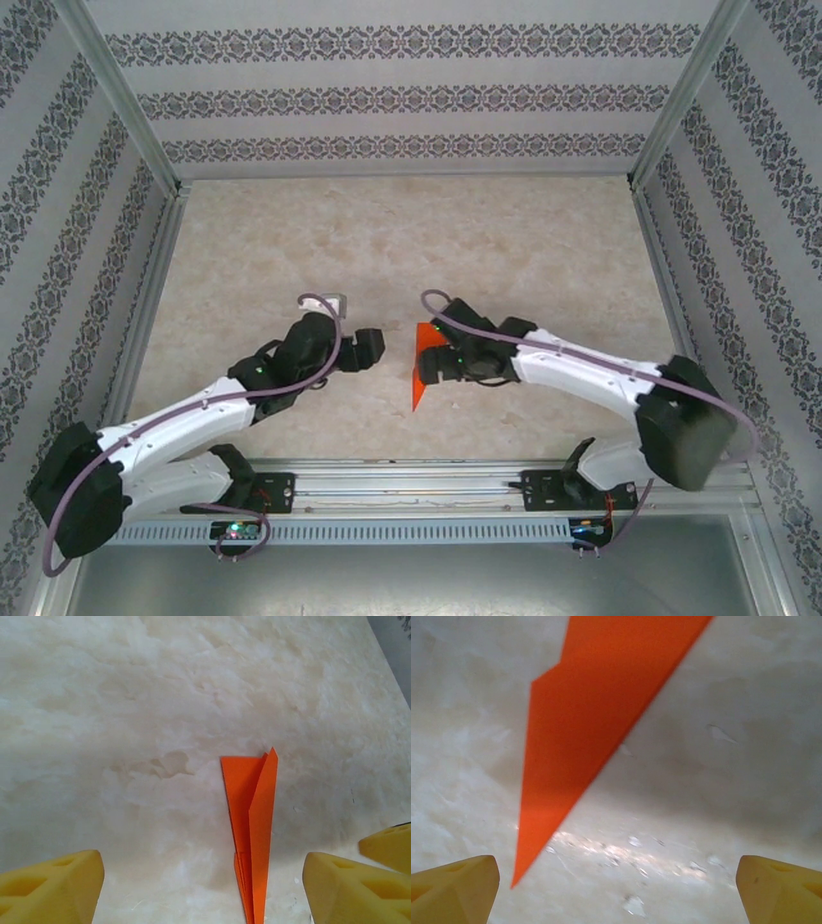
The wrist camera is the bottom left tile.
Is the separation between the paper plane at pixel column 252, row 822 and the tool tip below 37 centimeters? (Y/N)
Y
